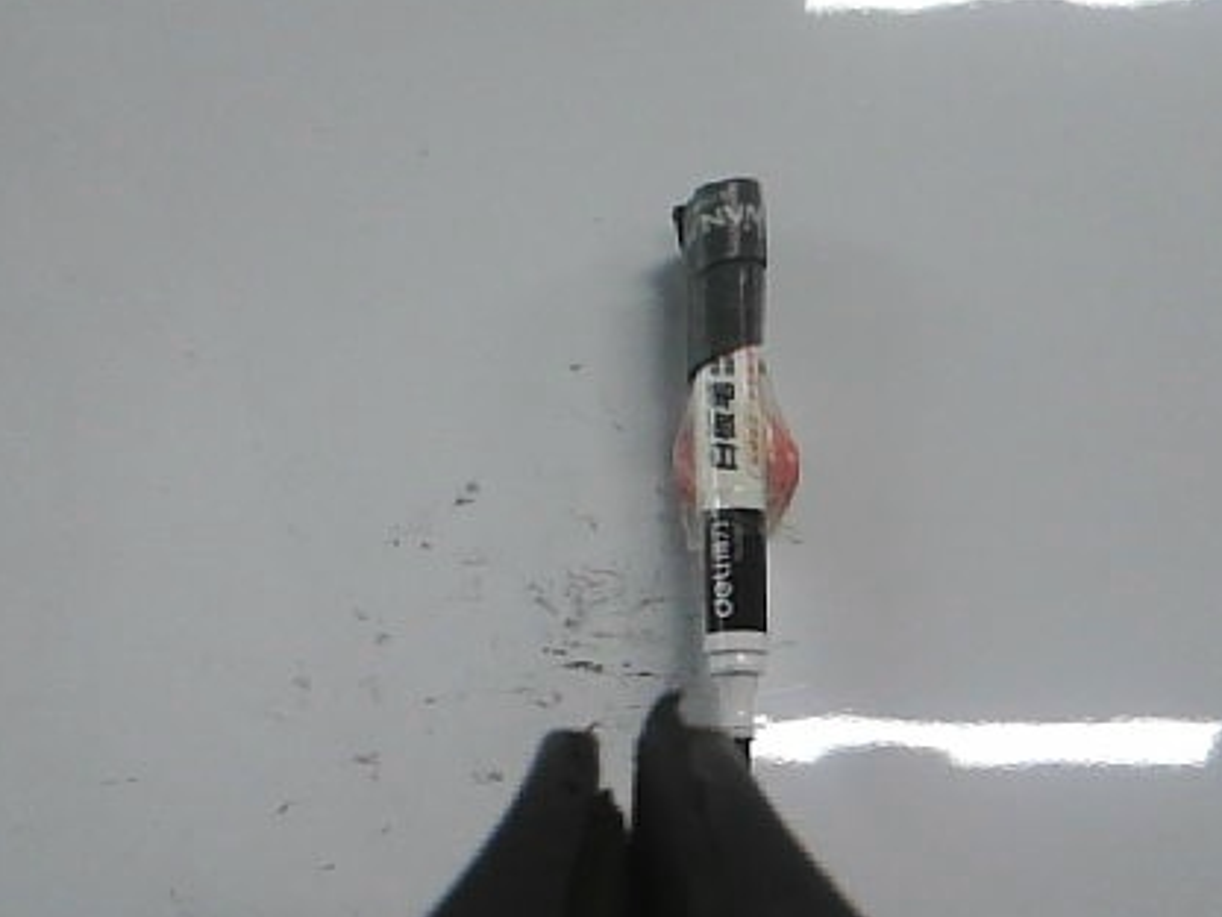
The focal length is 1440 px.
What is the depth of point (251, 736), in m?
0.335
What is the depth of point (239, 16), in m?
0.374
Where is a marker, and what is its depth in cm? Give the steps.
Pixel: (735, 451)
Edge pixels: (702, 189), (762, 673)
Apparent span = sqrt((762 - 702)**2 + (673 - 189)**2) = 488 px
Real span ~ 11.3 cm
Distance from the camera = focal length * real span / apparent span = 1440 * 11.3 / 488 = 33.3 cm
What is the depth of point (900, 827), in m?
0.331
